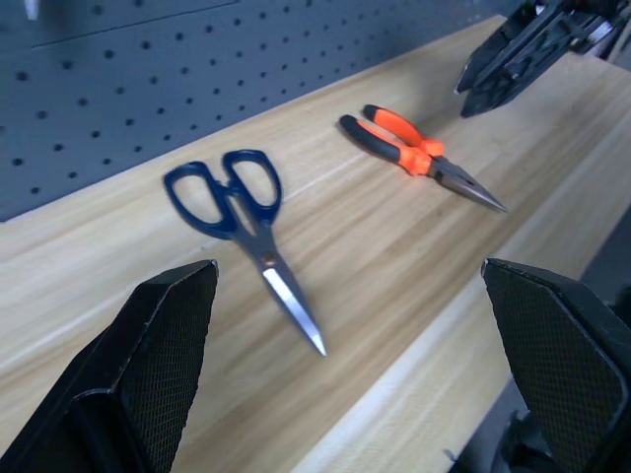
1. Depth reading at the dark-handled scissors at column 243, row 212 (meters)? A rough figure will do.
0.28 m
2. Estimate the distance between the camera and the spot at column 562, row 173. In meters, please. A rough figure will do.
0.35 m
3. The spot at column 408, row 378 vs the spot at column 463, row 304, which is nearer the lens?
the spot at column 408, row 378
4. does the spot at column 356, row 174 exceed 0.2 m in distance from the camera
yes
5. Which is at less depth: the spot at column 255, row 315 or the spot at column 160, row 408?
the spot at column 160, row 408
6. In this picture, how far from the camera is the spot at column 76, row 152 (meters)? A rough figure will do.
0.26 m
